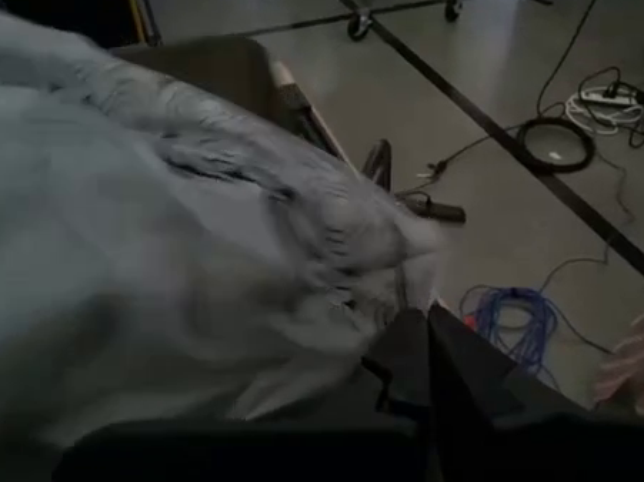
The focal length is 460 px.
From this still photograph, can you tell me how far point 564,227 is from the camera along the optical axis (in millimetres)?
1401

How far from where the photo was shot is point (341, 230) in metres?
0.131

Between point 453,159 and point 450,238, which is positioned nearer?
point 450,238

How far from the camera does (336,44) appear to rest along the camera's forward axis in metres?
2.407

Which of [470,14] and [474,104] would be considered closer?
[474,104]

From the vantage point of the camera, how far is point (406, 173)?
1.647 meters

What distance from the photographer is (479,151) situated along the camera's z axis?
5.571 ft

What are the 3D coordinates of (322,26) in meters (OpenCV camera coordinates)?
(0.007, -1.175, 2.563)

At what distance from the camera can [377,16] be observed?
103.13 inches

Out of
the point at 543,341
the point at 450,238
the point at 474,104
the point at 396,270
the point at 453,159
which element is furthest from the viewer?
the point at 474,104

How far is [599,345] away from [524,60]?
1.598 metres

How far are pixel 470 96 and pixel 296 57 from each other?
34.99 inches

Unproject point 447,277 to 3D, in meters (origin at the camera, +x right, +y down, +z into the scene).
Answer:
(0.366, 0.106, 1.308)

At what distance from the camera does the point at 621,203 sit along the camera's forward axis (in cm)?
146.0

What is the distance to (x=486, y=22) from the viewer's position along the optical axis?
2527mm

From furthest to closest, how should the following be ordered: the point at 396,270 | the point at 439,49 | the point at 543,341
the point at 439,49 → the point at 543,341 → the point at 396,270

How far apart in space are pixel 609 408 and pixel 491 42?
199.0 centimetres

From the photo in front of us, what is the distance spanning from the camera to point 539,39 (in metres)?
2.340

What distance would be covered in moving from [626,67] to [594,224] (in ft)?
3.856

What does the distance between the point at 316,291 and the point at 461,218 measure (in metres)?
1.405

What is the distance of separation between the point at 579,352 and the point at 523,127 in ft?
3.265

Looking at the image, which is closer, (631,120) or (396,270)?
(396,270)

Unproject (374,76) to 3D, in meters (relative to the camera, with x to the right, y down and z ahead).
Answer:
(0.252, -0.770, 2.160)
